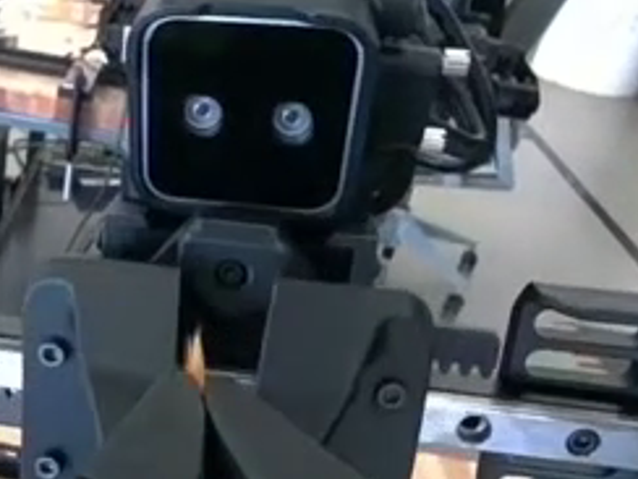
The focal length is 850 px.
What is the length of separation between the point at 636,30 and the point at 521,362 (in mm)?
6020

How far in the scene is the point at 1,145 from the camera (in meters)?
2.14

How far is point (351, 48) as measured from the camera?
0.17m

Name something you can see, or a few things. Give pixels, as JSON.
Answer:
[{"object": "brush", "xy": [192, 346]}]

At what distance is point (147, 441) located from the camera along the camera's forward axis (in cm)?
8.2

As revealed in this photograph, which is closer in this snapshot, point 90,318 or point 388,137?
point 90,318

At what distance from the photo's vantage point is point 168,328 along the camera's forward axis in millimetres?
150

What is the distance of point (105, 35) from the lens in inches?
63.54

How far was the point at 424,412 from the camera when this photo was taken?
6.84 inches

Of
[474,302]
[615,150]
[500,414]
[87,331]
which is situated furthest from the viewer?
[615,150]

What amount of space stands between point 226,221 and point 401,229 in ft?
10.07

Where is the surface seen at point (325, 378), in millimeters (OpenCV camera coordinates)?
(1, 24, 150)

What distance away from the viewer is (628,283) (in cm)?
352.8

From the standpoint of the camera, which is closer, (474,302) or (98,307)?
(98,307)

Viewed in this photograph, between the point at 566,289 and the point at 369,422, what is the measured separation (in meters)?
0.05

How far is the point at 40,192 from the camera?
96.67 inches

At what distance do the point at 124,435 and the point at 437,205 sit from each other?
3747mm

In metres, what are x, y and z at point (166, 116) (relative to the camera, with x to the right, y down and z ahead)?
(-0.031, -0.025, 0.170)
